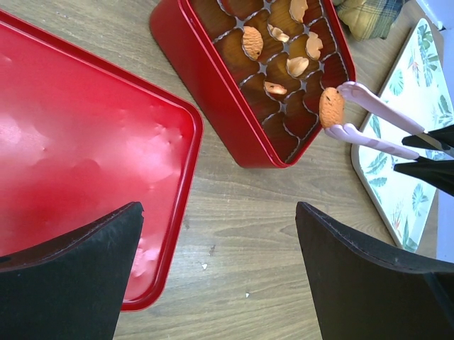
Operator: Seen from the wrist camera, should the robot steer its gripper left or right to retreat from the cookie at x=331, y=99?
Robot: left
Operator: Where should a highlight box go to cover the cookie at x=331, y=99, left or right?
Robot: right
